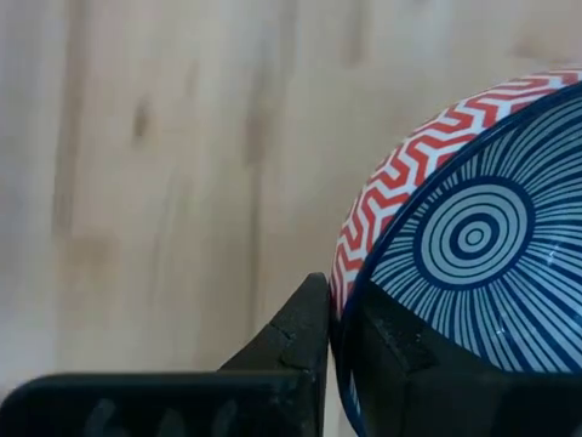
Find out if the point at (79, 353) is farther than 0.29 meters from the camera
No
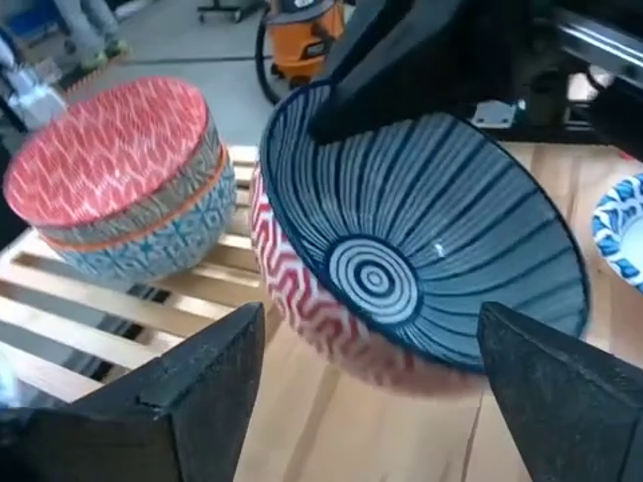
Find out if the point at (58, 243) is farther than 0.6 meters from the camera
No
